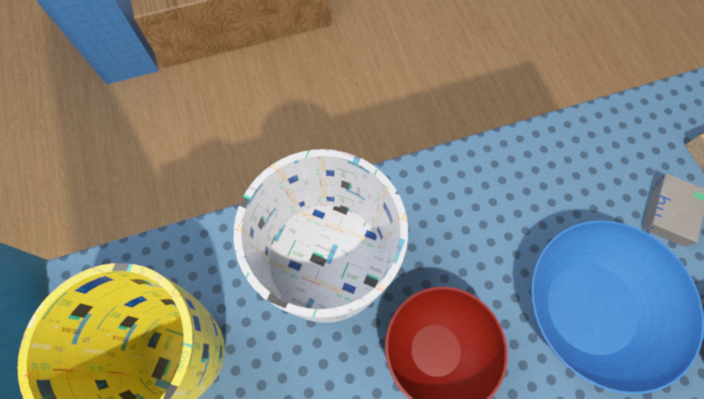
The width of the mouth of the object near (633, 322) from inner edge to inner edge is 13.0 cm.
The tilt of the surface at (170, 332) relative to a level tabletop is 0°.
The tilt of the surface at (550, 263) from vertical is 39°.
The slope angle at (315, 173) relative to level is 87°.
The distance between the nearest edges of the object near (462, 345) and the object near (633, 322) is 3.0 cm.
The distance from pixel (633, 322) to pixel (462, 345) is 14.9 cm.
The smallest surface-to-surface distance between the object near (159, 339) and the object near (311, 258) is 3.5 cm.
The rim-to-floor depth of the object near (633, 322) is 3.8 cm.
